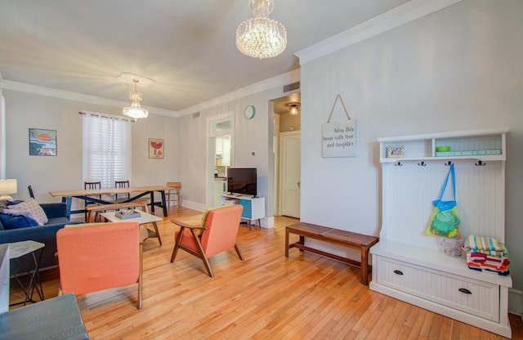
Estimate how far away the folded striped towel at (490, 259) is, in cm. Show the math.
Edge pixels: (466, 258), (509, 264)
Physical size ≈ 35.6 cm
Size in pixels = √((509 - 466)² + (264 - 258)²) = 43 px
Focal length ≈ 230 px
Distance = focal length · physical size / size in pixels = 230 · 35.6 / 43 = 190.4 cm
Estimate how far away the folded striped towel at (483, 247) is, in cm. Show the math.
Edge pixels: (464, 243), (507, 250)
Physical size ≈ 37.2 cm
Size in pixels = √((507 - 464)² + (250 - 243)²) = 44 px
Distance = focal length · physical size / size in pixels = 230 · 37.2 / 44 = 194.5 cm
